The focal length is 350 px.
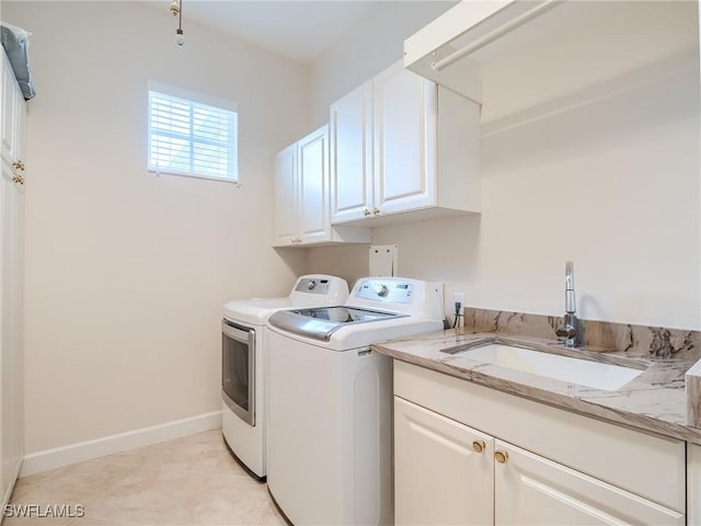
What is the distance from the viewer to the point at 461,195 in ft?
5.34

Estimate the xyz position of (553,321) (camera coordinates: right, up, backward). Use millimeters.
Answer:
(834, -241, -1445)

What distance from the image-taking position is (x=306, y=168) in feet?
8.01

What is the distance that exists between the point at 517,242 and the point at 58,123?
2599 mm

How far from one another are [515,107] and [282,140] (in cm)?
190

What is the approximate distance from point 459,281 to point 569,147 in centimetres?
76

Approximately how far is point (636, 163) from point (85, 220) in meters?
2.76

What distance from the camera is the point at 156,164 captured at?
2.37m

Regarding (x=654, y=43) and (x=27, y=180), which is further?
(x=27, y=180)

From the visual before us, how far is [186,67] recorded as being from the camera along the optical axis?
8.11ft

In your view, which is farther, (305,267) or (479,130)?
(305,267)

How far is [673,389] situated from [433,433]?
2.15 feet

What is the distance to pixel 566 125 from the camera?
55.7 inches

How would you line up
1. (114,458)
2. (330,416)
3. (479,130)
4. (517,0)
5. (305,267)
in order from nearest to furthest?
(517,0), (330,416), (479,130), (114,458), (305,267)

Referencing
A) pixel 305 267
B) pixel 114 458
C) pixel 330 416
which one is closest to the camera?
pixel 330 416

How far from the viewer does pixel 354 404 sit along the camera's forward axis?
134 centimetres

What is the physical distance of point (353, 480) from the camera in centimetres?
132

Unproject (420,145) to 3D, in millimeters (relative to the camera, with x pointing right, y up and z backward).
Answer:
(309, 524, -1565)

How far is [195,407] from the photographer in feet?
8.15

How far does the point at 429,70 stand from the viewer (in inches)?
55.7

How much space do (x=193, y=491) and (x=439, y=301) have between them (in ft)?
5.26

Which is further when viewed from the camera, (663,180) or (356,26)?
(356,26)

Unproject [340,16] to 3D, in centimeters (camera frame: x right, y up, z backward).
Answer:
(-7, 170, -243)
